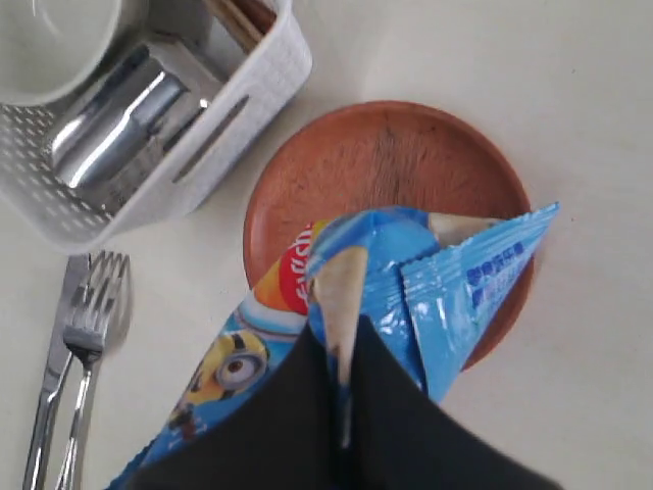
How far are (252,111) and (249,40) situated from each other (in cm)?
4.8

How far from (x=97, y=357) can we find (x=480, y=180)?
239 millimetres

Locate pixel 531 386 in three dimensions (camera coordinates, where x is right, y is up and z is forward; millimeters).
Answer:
(104, -82, 258)

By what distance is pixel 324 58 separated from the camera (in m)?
0.269

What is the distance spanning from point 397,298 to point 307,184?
158 mm

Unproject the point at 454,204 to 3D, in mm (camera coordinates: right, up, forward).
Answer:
(66, 10, 256)

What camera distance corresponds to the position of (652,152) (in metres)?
0.241

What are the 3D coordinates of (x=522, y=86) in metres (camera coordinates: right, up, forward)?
(0.098, 0.069, 0.251)

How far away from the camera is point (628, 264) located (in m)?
0.246

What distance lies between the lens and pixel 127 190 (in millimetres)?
239

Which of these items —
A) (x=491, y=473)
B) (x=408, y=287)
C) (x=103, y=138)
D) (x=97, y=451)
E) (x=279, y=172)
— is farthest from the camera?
(x=97, y=451)

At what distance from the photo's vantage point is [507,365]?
259 mm

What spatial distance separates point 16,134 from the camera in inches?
9.80

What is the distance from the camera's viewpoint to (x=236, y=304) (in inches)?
11.33

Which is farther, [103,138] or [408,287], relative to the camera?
[103,138]

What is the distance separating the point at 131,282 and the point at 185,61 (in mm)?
139

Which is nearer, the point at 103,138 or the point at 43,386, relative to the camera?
the point at 103,138

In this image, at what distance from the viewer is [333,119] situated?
255 mm

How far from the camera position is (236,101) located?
0.207m

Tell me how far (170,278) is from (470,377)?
0.176m

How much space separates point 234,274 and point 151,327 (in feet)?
0.202

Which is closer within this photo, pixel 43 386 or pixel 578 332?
pixel 578 332

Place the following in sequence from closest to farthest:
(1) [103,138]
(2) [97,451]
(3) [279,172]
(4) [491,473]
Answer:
(4) [491,473] → (1) [103,138] → (3) [279,172] → (2) [97,451]
